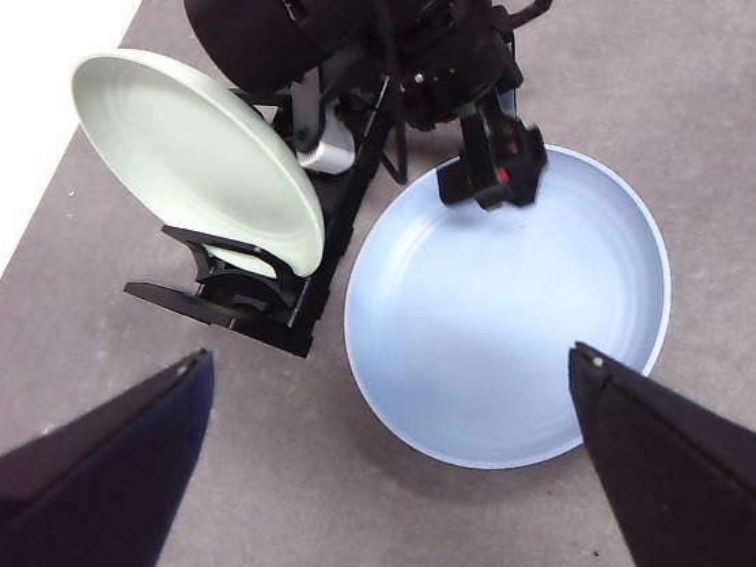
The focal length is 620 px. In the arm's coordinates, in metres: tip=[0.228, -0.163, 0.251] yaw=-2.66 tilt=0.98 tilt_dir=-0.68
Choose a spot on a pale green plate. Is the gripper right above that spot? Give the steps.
Pale green plate: pixel (192, 159)
Where the gripper would land: (638, 492)
Error right in the picture ≈ -0.238 m
Error up in the picture ≈ 0.225 m
Picture right, in the arm's axes = (cos(yaw), sin(yaw)) = (cos(-2.66), sin(-2.66)) = (-0.886, -0.463)
Picture up, in the arm's axes = (-sin(yaw), cos(yaw)) = (0.463, -0.886)
Move = error right × picture right + error up × picture up = -0.238 × (-0.886, -0.463) + 0.225 × (0.463, -0.886) = (0.315, -0.089) m
New position = tip + move = (0.228, -0.163) + (0.315, -0.089) = (0.543, -0.252) m
Distance to move = √(0.315² + (-0.089)²) = 0.327 m
Lined up (within 0.02 m)? 0.327 ≥ 0.02, so no
